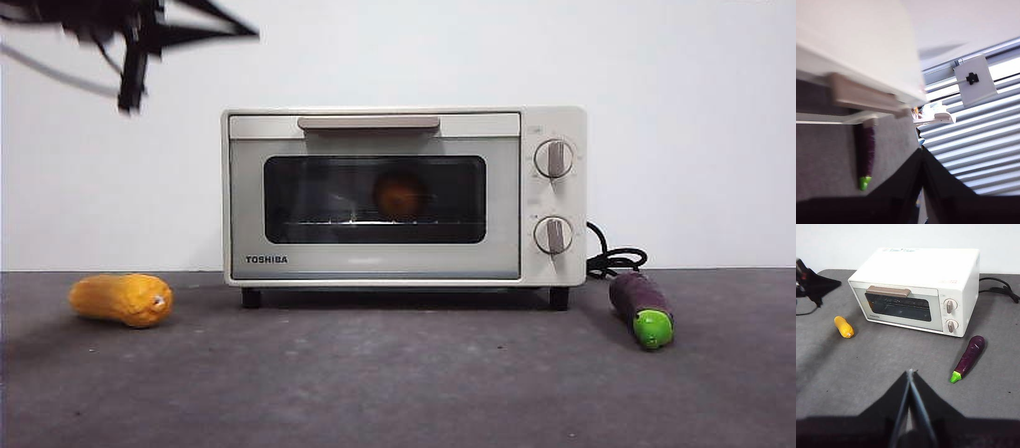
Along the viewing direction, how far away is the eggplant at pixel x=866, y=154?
Maybe 19 inches.
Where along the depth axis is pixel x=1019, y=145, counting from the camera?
About 94 inches from the camera.
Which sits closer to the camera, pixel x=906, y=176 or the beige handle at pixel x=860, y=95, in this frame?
That's pixel x=906, y=176.
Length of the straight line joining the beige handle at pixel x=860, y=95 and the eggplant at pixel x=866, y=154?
I get 12 inches.
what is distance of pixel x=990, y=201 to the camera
The camera is 2 inches from pixel x=990, y=201.
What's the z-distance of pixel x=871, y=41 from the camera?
Close to 10 inches.
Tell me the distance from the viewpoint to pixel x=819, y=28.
6 inches or so.
